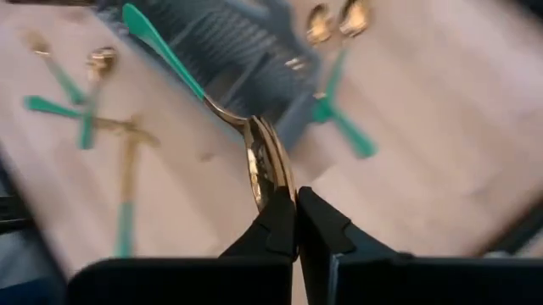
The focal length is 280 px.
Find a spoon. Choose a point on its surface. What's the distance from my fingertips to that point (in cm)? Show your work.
Where the fingertips would meet: pixel (296, 199), depth: about 10.9 cm
Spoon: pixel (100, 59), depth: about 44.1 cm
Ahead = object depth - fingertip depth = 44.1 - 10.9 = 33.2 cm
Right of the fingertips: about -28.1 cm
Down from the fingertips: about -16.7 cm
Distance = sqrt(ahead^2 + right^2 + down^2) = sqrt(33.2^2 + (-28.1)^2 + (-16.7)^2) = 46.6 cm
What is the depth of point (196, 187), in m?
0.383
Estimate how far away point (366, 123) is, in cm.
37.7
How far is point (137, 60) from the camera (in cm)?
43.4
